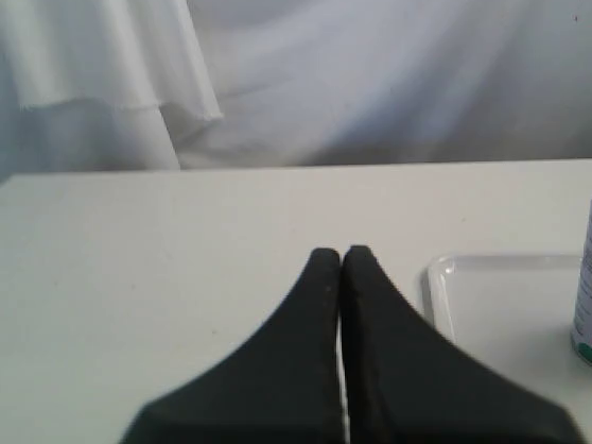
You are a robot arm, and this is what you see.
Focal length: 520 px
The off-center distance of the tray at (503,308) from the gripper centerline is 14.1 cm right.
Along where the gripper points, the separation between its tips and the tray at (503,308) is 28.0 cm.
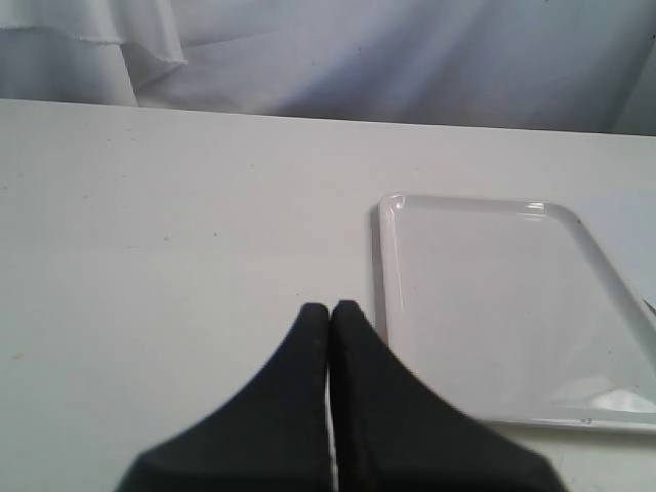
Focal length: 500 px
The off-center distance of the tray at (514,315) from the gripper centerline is 14.0 cm right.
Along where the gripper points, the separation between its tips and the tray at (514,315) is 23.3 cm.
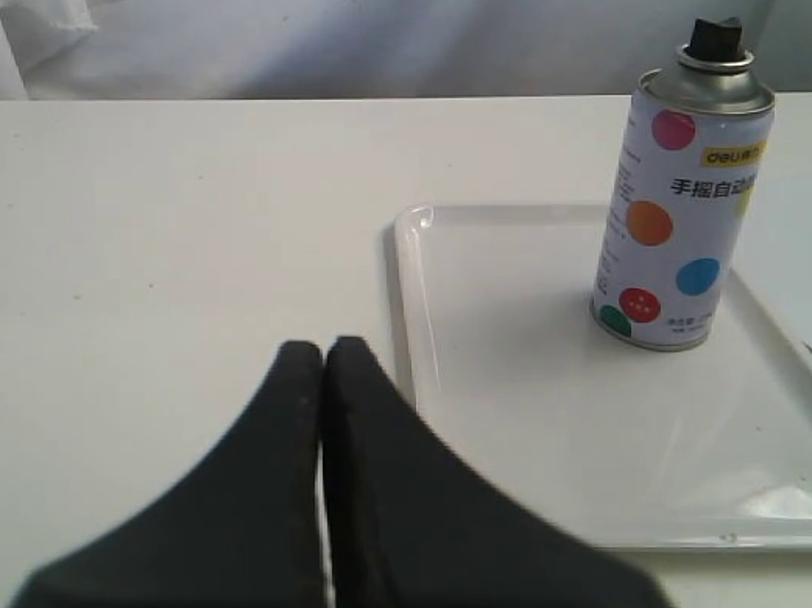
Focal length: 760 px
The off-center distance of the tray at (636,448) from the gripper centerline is 14.2 cm right.
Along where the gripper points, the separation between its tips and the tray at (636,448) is 18.8 cm.
